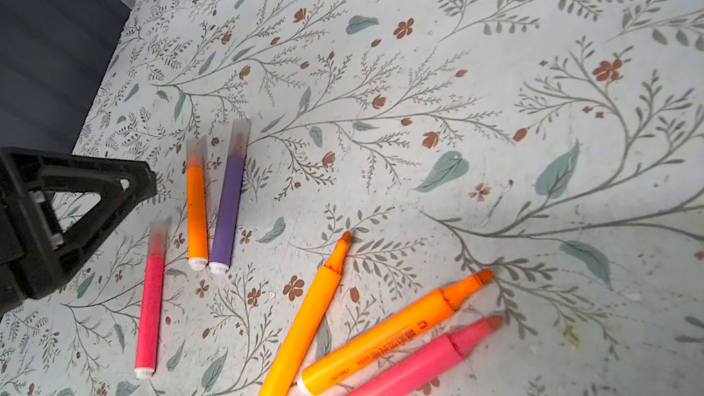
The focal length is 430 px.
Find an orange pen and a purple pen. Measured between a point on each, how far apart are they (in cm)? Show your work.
Orange pen: at (437, 306), depth: about 22.4 cm
Purple pen: at (235, 161), depth: about 37.7 cm
Difference in the image plane: about 15.2 cm
Depth difference = 37.7 - 22.4 = 15.3 cm
Straight-line distance = sqrt(difference in the image plane^2 + depth difference^2) = sqrt(15.2^2 + 15.3^2) = 21.6 cm
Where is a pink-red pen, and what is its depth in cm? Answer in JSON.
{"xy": [450, 349], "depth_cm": 21.3}
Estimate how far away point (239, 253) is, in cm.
34.3
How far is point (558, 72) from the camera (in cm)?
24.5
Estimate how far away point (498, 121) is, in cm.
25.6
